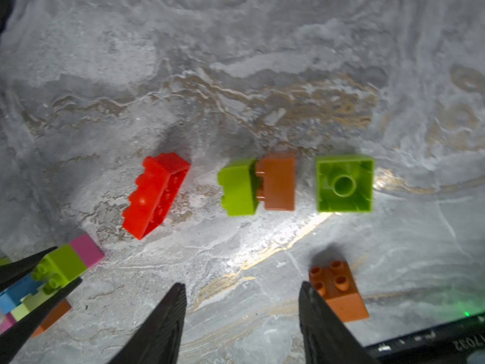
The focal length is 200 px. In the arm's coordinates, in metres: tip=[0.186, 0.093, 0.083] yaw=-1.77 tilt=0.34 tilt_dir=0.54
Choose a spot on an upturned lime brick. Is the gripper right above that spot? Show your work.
Upturned lime brick: pixel (344, 183)
Going straight down, the gripper lands at: (267, 223)
Error right in the picture ≈ 0.050 m
Error up in the picture ≈ 0.040 m
Picture right, in the arm's axes = (cos(yaw), sin(yaw)) = (cos(-1.77), sin(-1.77)) = (-0.198, -0.980)
Picture up, in the arm's axes = (-sin(yaw), cos(yaw)) = (0.980, -0.198)
Move = error right × picture right + error up × picture up = 0.050 × (-0.198, -0.980) + 0.040 × (0.980, -0.198) = (0.029, -0.057) m
Goal = tip + move = (0.186, 0.093) + (0.029, -0.057) = (0.215, 0.036) m
Length of the move = √(0.029² + (-0.057)²) = 0.064 m
Lined up (within 0.02 m)? 0.064 ≥ 0.02, so no
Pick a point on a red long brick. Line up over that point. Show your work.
Red long brick: pixel (155, 193)
Going straight down, the gripper lands at: (267, 223)
Error right in the picture ≈ -0.075 m
Error up in the picture ≈ 0.029 m
Picture right, in the arm's axes = (cos(yaw), sin(yaw)) = (cos(-1.77), sin(-1.77)) = (-0.198, -0.980)
Picture up, in the arm's axes = (-sin(yaw), cos(yaw)) = (0.980, -0.198)
Move = error right × picture right + error up × picture up = -0.075 × (-0.198, -0.980) + 0.029 × (0.980, -0.198) = (0.043, 0.068) m
Goal = tip + move = (0.186, 0.093) + (0.043, 0.068) = (0.229, 0.161) m
Length of the move = √(0.043² + 0.068²) = 0.080 m
Already lined up (within 0.02 m)? 0.080 ≥ 0.02, so no
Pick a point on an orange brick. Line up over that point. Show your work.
Orange brick: pixel (338, 293)
Going straight down, the gripper lands at: (267, 223)
Error right in the picture ≈ 0.052 m
Error up in the picture ≈ -0.029 m
Picture right, in the arm's axes = (cos(yaw), sin(yaw)) = (cos(-1.77), sin(-1.77)) = (-0.198, -0.980)
Picture up, in the arm's axes = (-sin(yaw), cos(yaw)) = (0.980, -0.198)
Move = error right × picture right + error up × picture up = 0.052 × (-0.198, -0.980) + (-0.029) × (0.980, -0.198) = (-0.039, -0.045) m
Goal = tip + move = (0.186, 0.093) + (-0.039, -0.045) = (0.147, 0.048) m
Length of the move = √((-0.039)² + (-0.045)²) = 0.060 m
Already lined up (within 0.02 m)? 0.060 ≥ 0.02, so no
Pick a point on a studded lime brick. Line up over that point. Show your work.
Studded lime brick: pixel (58, 268)
Going straight down, the gripper lands at: (267, 223)
Error right in the picture ≈ -0.184 m
Error up in the picture ≈ -0.044 m
Picture right, in the arm's axes = (cos(yaw), sin(yaw)) = (cos(-1.77), sin(-1.77)) = (-0.198, -0.980)
Picture up, in the arm's axes = (-sin(yaw), cos(yaw)) = (0.980, -0.198)
Move = error right × picture right + error up × picture up = -0.184 × (-0.198, -0.980) + (-0.044) × (0.980, -0.198) = (-0.007, 0.189) m
Goal = tip + move = (0.186, 0.093) + (-0.007, 0.189) = (0.179, 0.282) m
Length of the move = √((-0.007)² + 0.189²) = 0.189 m
Already lined up (within 0.02 m)? 0.189 ≥ 0.02, so no
